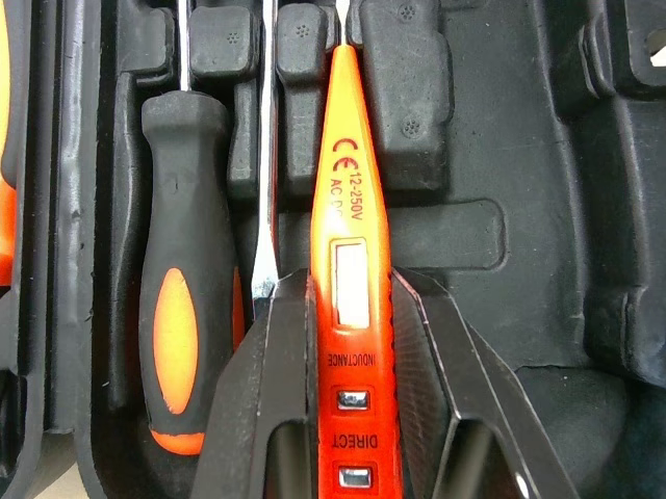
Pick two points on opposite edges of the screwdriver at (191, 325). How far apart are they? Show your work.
True size ≈ 8.5 cm
Opposite edges: (191, 90), (191, 454)
Size in the image = 454 - 90 = 364 px
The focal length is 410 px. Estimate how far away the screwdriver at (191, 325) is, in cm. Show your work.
Distance from the camera = focal length × true size / size in the image = 410 × 8.5 / 364 = 9.6 cm
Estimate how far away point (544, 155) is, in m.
0.11
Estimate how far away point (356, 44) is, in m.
0.10
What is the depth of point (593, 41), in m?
0.09
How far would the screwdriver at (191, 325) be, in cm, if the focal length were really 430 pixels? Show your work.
Distance from the camera = focal length × true size / size in the image = 430 × 8.5 / 364 = 10.0 cm
